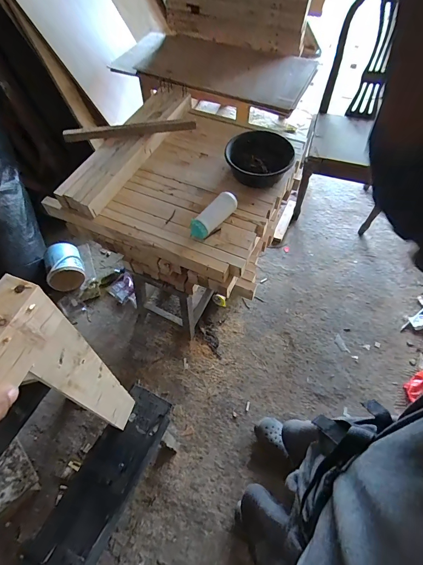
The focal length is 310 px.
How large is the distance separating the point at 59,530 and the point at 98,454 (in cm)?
13.1

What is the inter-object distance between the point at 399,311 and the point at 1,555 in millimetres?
2056

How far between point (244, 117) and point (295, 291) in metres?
0.93

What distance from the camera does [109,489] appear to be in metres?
0.61

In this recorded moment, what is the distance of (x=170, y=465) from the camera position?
4.332 feet

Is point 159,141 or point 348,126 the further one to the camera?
point 348,126

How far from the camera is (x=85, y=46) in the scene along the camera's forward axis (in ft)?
6.57

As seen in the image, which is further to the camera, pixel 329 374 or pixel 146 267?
pixel 329 374

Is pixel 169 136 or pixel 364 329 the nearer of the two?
pixel 169 136

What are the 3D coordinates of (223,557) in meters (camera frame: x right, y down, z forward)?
(0.044, 1.021, 1.163)

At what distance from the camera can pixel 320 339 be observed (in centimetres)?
159.5

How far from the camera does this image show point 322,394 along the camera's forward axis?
1.45m

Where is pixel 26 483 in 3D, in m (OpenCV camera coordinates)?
(-0.701, 0.761, 1.184)

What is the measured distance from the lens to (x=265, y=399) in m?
1.45

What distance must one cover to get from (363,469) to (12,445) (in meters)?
1.42

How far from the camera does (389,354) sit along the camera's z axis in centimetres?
156.6

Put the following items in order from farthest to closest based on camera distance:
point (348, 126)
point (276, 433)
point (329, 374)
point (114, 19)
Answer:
point (114, 19) → point (348, 126) → point (329, 374) → point (276, 433)

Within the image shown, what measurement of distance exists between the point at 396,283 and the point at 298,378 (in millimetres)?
840

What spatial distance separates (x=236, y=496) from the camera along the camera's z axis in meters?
1.25

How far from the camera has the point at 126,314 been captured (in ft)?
5.57

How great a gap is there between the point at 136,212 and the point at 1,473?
3.706 feet

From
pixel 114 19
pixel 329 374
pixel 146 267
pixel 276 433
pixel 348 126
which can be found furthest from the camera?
pixel 114 19

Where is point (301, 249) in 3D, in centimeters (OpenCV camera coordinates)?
(54.3, -19.6, 188.1)
